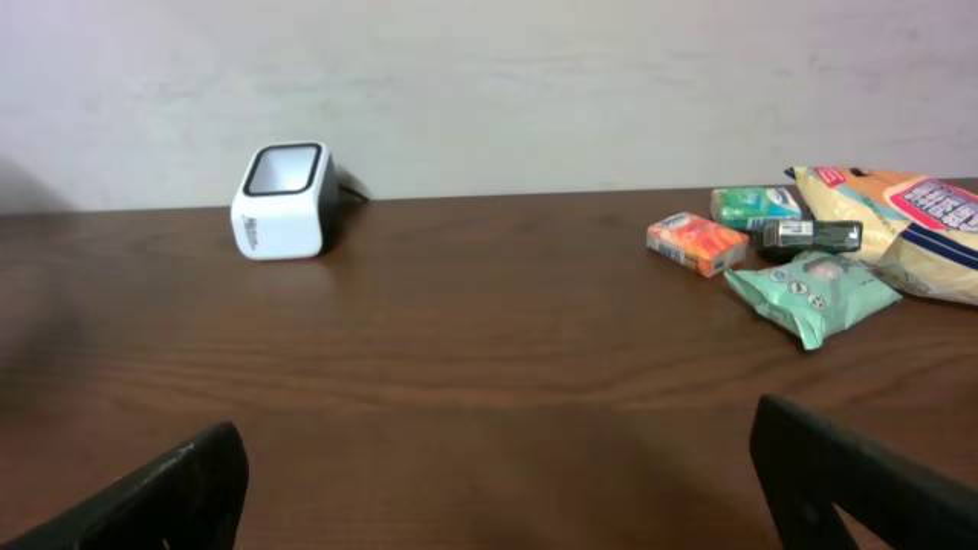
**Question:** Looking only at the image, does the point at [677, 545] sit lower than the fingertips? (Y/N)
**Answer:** Y.

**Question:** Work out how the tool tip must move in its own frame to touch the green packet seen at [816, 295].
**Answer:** Shift 23.4 centimetres right, 8.9 centimetres down and 24.1 centimetres forward.

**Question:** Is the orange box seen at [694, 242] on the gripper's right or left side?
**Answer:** Right, judging by the image.

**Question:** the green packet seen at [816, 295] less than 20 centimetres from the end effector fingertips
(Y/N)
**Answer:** N.

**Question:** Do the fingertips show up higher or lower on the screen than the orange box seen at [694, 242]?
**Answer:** The fingertips are lower in the image.

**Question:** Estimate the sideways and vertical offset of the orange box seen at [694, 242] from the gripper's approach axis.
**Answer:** The sideways and vertical offset from the gripper's axis to the orange box seen at [694, 242] is 17.9 centimetres right and 8.2 centimetres down.

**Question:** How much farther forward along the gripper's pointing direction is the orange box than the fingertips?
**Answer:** 33.0 centimetres ahead.

